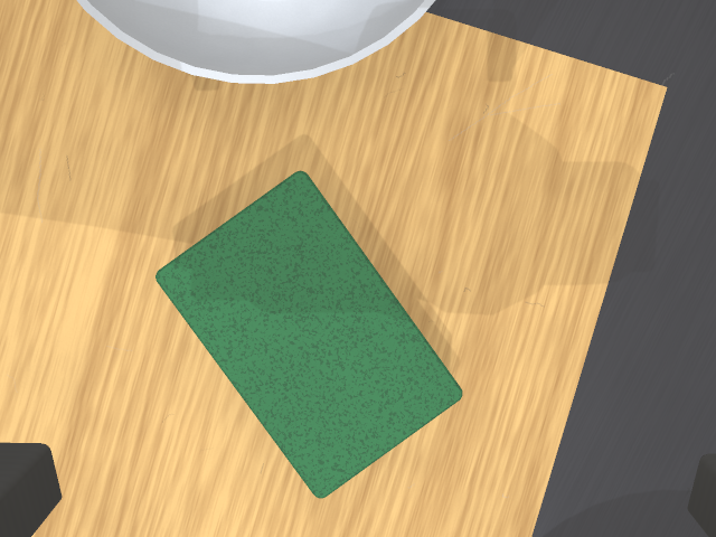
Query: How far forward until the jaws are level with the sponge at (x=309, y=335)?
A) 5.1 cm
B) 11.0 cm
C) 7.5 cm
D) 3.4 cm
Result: B
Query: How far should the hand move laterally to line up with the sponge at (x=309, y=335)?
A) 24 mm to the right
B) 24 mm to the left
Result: B
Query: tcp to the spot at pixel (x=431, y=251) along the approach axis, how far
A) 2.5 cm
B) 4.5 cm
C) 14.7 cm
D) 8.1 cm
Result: C
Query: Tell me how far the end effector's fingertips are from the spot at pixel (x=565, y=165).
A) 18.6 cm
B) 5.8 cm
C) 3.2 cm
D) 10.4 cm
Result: A
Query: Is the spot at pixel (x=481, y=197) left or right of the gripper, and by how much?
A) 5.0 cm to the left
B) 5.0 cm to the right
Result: B
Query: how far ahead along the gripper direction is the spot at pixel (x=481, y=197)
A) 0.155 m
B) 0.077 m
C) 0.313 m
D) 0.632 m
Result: A
